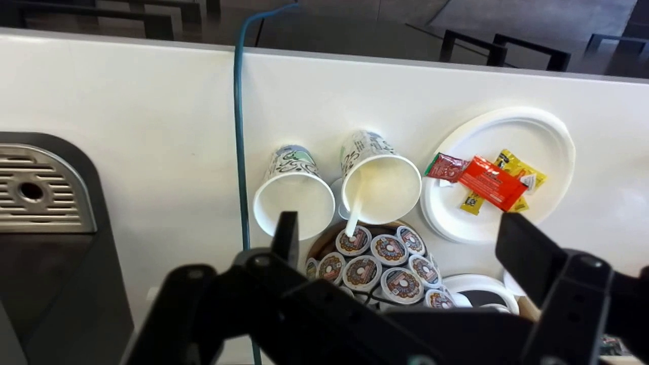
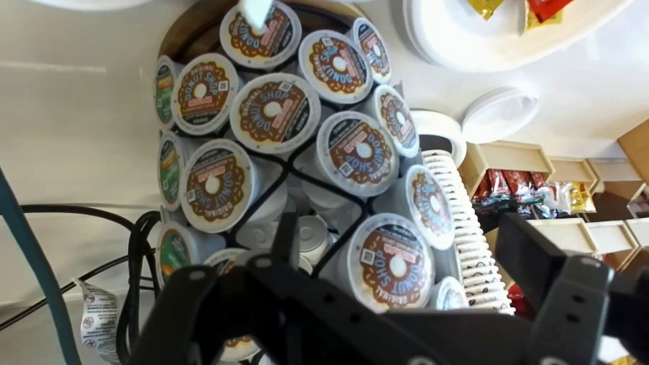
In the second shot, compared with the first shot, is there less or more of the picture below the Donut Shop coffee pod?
More
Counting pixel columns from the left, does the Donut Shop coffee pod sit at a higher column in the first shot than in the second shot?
Yes
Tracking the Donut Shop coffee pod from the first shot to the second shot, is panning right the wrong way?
Yes
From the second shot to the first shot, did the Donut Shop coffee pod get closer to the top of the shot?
No
